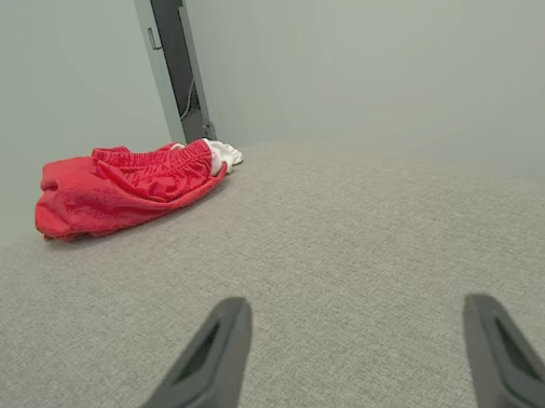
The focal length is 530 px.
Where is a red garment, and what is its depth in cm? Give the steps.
Pixel: (114, 188)
Edge pixels: (35, 212), (210, 158)
Size in the image = sqrt((210 - 35)^2 + (212 - 158)^2) = 183 px
True size: about 15.8 cm
Depth = focal length * true size / size in the image = 530 * 15.8 / 183 = 45.8 cm
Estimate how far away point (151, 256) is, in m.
0.416
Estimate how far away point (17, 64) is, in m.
0.804
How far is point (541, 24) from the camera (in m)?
0.699
